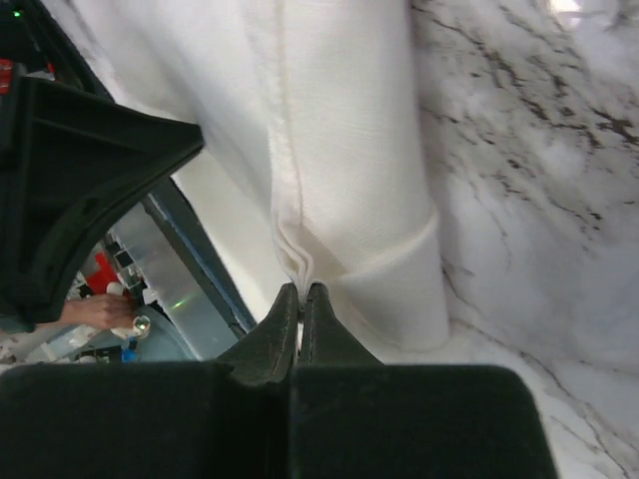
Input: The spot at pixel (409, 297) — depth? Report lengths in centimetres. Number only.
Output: 13.5
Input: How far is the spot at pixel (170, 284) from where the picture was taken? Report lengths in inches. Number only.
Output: 23.8
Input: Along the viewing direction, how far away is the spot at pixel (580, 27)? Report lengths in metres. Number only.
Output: 0.074
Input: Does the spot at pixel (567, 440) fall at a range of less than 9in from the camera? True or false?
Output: true
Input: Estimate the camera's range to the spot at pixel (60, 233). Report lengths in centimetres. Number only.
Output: 15.3
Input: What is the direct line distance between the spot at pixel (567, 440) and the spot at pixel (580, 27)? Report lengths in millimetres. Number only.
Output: 130
